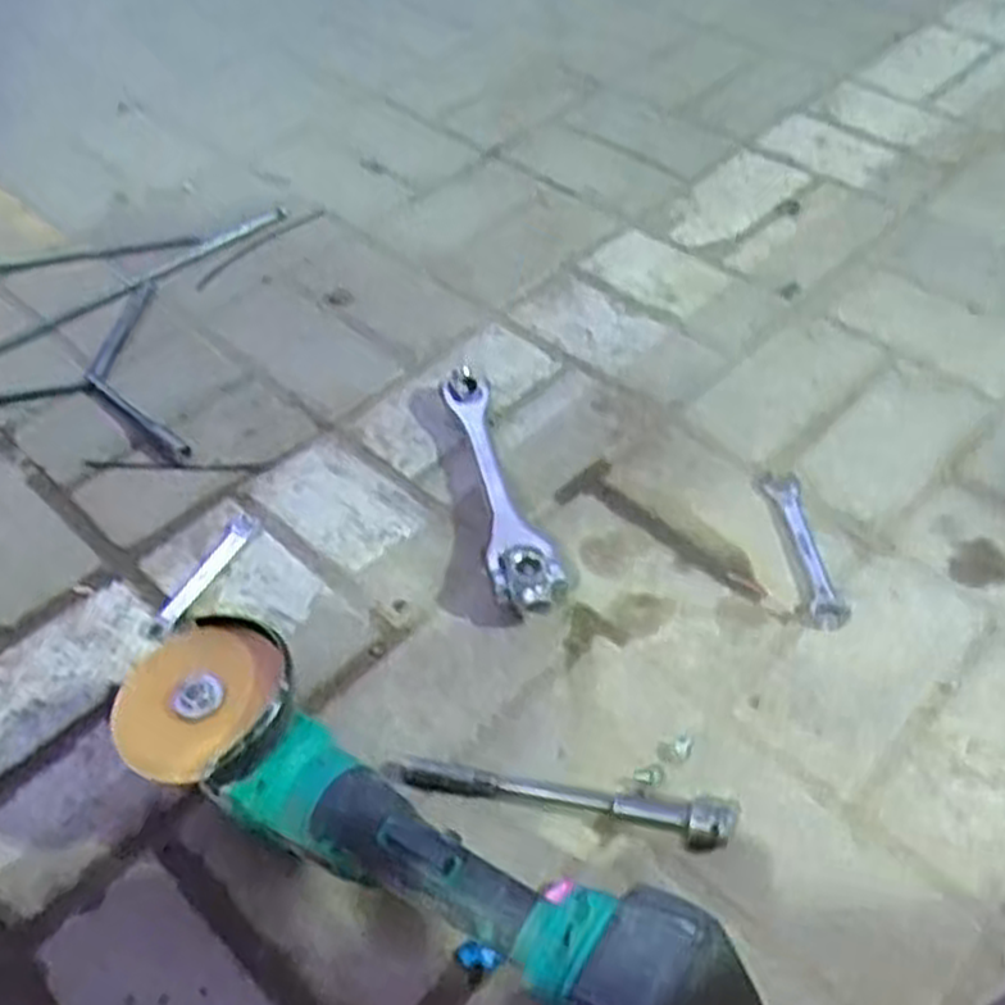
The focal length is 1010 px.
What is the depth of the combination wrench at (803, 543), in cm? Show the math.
Edge pixels: (770, 472), (833, 630)
True span across the view ≈ 12.7 cm
Span in the image = √((833 − 770)² + (630 − 472)²) = 170 px
Distance = focal length × true span ÷ span in the image = 1010 × 12.7 ÷ 170 = 75.5 cm
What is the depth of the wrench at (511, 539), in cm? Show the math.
Edge pixels: (453, 370), (545, 610)
True span across the view ≈ 19.9 cm
Span in the image = √((545 − 453)² + (610 − 370)²) = 257 px
Distance = focal length × true span ÷ span in the image = 1010 × 19.9 ÷ 257 = 78.2 cm
